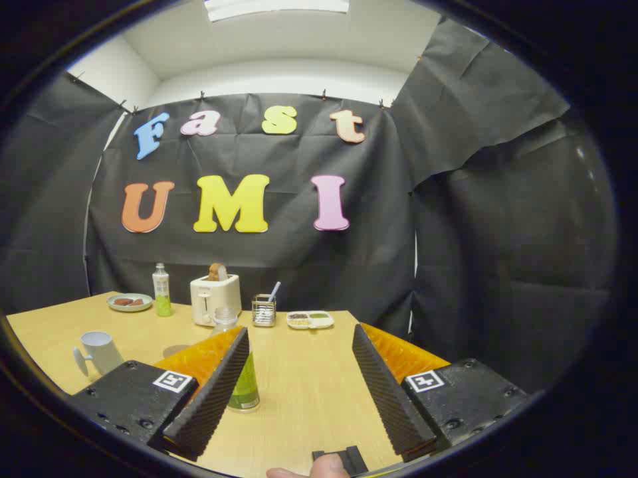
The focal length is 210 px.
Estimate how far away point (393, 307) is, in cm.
88.2
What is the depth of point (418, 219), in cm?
87.1
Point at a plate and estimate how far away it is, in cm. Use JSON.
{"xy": [302, 319], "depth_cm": 66.2}
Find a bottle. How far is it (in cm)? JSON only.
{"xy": [160, 276], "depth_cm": 61.7}
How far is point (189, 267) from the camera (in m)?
0.846
